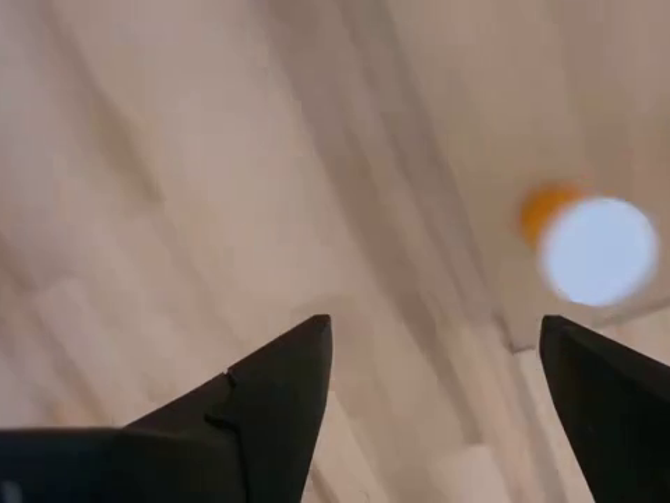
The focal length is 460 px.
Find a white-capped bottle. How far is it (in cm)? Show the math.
Pixel: (586, 245)
Edges: (572, 301), (599, 195)
Span in the image = √((599 − 572)² + (301 − 195)²) = 109 px
Real span ≈ 4.4 cm
Distance = focal length × real span ÷ span in the image = 460 × 4.4 ÷ 109 = 18.6 cm
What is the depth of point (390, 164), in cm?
28.8
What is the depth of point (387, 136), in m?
0.28
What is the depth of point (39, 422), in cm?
36.6
